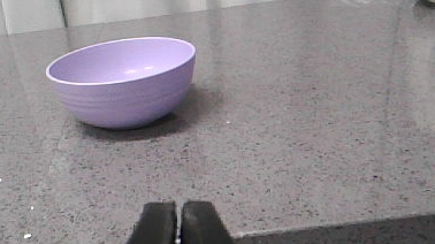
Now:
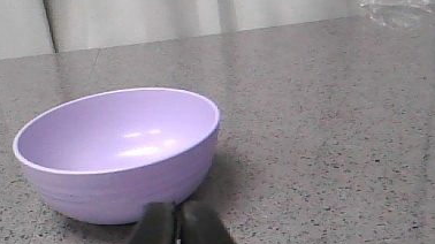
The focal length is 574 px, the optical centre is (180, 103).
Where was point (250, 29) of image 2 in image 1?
[231, 6]
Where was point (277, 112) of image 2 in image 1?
[246, 62]
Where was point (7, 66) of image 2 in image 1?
[25, 37]
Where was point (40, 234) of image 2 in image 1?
[66, 137]
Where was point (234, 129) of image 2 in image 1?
[211, 73]
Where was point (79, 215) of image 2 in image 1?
[93, 120]
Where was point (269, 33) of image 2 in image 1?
[248, 9]
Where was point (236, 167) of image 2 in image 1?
[209, 95]
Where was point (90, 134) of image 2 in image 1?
[100, 71]
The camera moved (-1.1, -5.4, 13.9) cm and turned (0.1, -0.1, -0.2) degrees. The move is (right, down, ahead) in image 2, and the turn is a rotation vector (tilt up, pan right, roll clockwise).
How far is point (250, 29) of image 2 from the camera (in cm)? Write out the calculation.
In image 1: (231, 6)
Lens distortion: small
Without the rotation = (231, 6) rotated by (-0.1, 0.1, 0.2) degrees = (232, 7)
Disparity in y = 7 - 29 = -22 px
Pixels from centre = 7 - 103 = -96 px
Depth = (focal length × move down - pixels from centre × move ahead) / disparity = (574 × (-5.4) - (-96) × 13.9) / (-22) = (-3099.6 - (-1334.4)) / (-22) = -1765.2 / (-22) = 80.2 cm
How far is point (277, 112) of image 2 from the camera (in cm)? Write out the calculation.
In image 1: (246, 62)
Lens distortion: small
Without the rotation = (246, 62) rotated by (-0.1, 0.1, 0.2) degrees = (247, 63)
Disparity in y = 63 - 112 = -49 px
Pixels from centre = 63 - 103 = -40 px
Depth = (focal length × move down - pixels from centre × move ahead) / disparity = (574 × (-5.4) - (-40) × 13.9) / (-49) = (-3099.6 - (-556)) / (-49) = -2543.6 / (-49) = 51.9 cm
